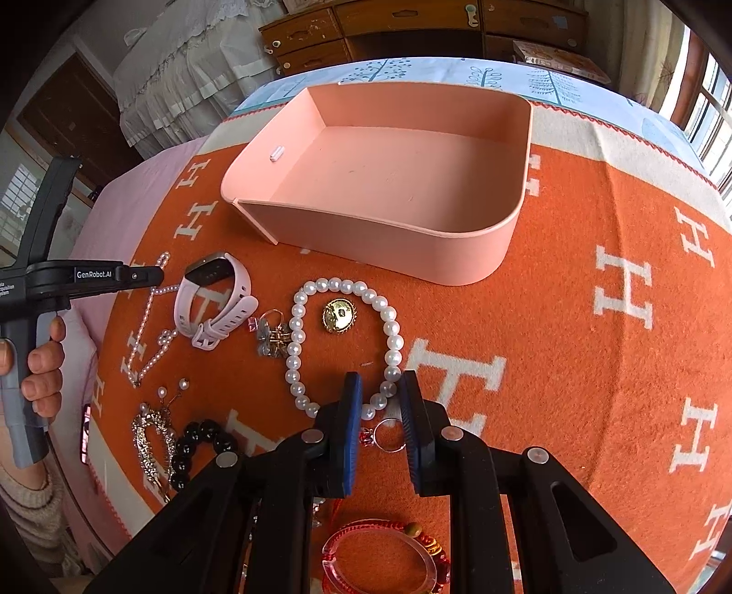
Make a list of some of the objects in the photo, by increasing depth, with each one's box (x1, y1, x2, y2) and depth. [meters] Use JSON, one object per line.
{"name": "small pearl necklace", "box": [285, 277, 404, 421], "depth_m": 0.130}
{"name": "black bead bracelet", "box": [168, 419, 237, 492], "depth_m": 0.136}
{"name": "gold round button", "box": [322, 298, 356, 333], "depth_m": 0.145}
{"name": "pink storage box", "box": [221, 82, 532, 286], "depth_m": 0.164}
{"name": "pink smart watch", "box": [174, 252, 258, 350], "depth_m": 0.166}
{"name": "small pearl necklace", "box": [126, 252, 179, 387], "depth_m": 0.180}

